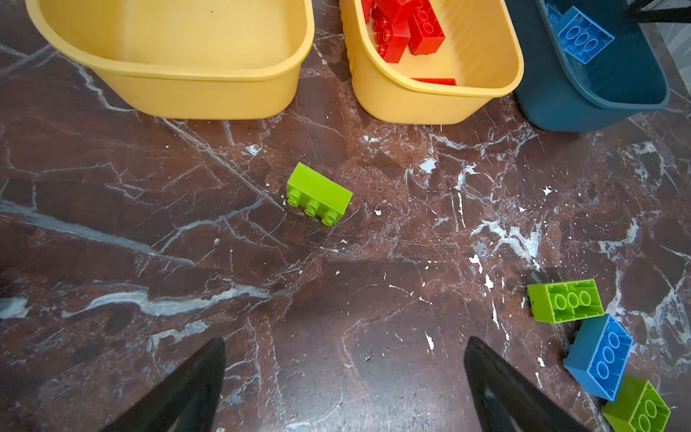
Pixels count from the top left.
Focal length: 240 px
[request] Please tell me the depth of the empty yellow tub at (168, 89) as seen from the camera. In centimeters, please. A rough figure will do. Just the number.
[reply] 16
[request] From where the camera stands, is the teal tub at (579, 112) or the green brick at (564, 301) closer?
[reply] green brick
[request] Depth estimate for the lime-green brick at (317, 194), please. In centimeters, please. A rough figure will do. Just the number.
[reply] 18
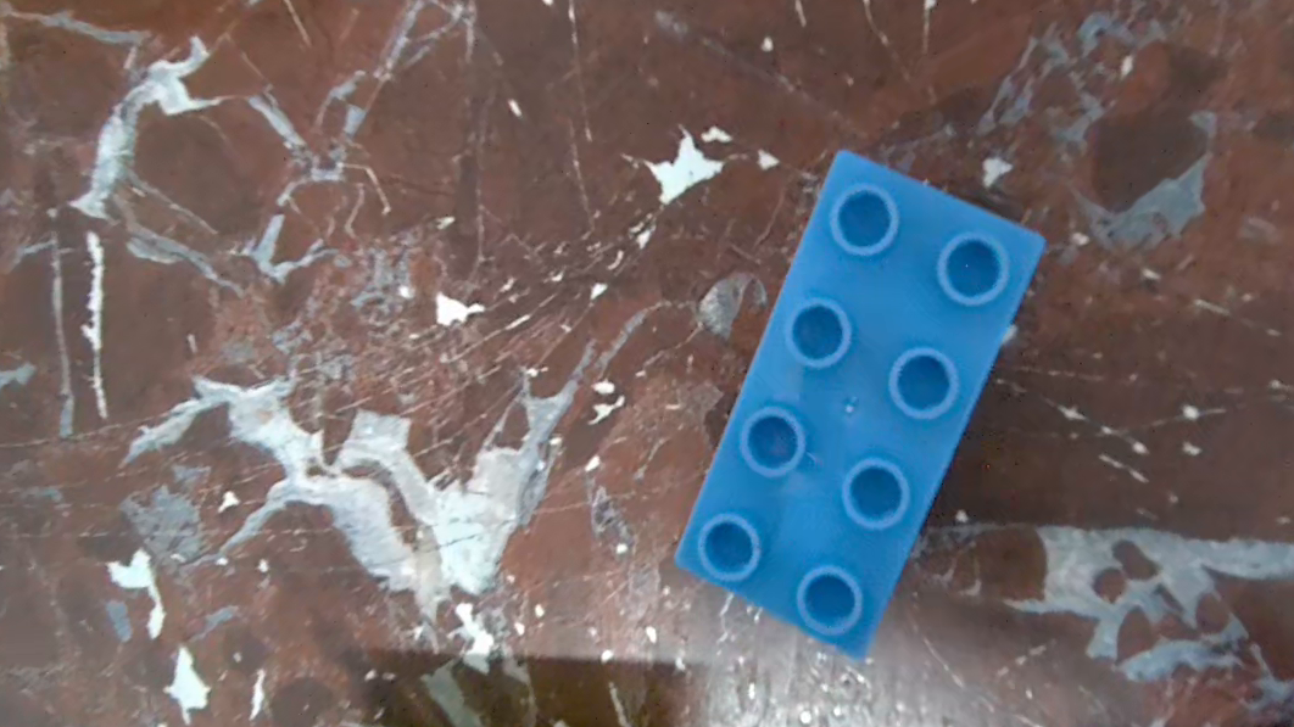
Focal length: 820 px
[request] Please tell me the depth of the studs-up blue brick as seen from the camera. In centimeters, please. A rough figure will do. Just the number.
[reply] 12
